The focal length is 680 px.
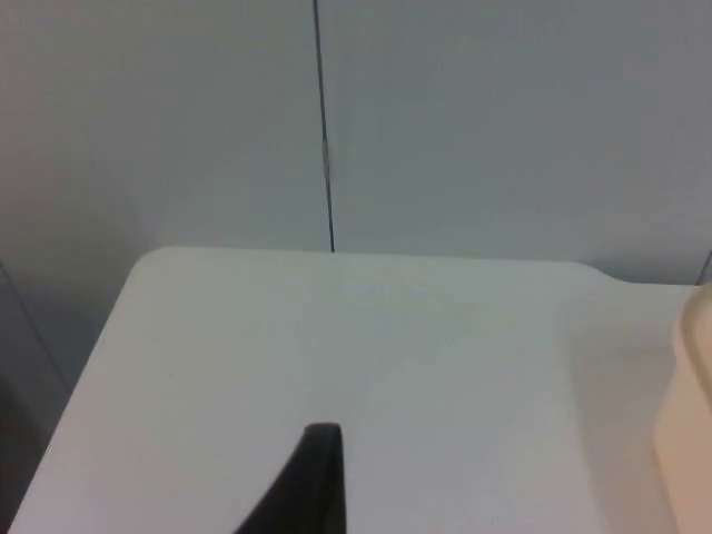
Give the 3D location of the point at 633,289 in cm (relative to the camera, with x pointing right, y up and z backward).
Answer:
(28.1, -1.1, -70.7)

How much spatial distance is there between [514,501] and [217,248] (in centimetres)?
41.6

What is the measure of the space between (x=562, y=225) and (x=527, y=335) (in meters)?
0.127

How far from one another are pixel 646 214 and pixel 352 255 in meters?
0.305

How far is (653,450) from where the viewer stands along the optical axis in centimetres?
56.7

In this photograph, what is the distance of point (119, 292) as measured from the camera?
32.46 inches

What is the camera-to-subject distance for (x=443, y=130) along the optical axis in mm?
635

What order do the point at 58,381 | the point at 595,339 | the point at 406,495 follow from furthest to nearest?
the point at 58,381 → the point at 595,339 → the point at 406,495

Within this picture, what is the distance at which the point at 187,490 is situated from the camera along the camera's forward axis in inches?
21.41

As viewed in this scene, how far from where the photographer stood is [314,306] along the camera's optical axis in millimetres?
694

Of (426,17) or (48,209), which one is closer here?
(426,17)

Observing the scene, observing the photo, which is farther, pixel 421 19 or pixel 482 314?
pixel 482 314

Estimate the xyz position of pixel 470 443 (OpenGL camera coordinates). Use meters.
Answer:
(0.092, -0.137, -0.573)

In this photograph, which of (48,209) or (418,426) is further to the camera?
(48,209)

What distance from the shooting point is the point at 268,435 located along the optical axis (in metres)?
0.580

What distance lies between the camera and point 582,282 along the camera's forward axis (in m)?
0.718

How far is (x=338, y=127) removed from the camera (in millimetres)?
640

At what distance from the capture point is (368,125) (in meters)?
0.636

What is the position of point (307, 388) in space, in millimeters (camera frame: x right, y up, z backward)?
(-48, -99, -616)

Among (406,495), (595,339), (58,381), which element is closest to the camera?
(406,495)

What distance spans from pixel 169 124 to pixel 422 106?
0.240 metres

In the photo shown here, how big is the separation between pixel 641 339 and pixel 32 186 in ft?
2.076

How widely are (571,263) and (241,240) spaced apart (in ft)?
1.180
